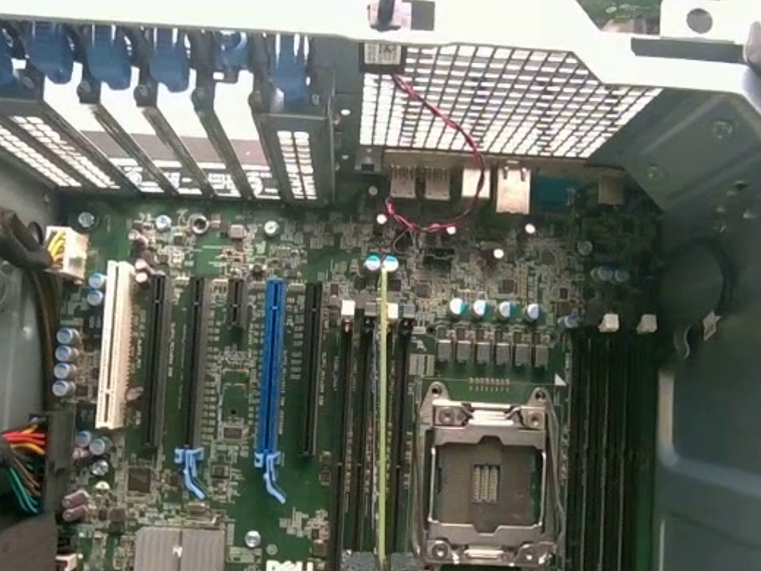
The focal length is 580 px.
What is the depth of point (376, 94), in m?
0.227
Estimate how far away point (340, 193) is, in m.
0.313
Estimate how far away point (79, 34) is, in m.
0.189
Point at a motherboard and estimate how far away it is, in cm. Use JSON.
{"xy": [300, 388], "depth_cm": 30.7}
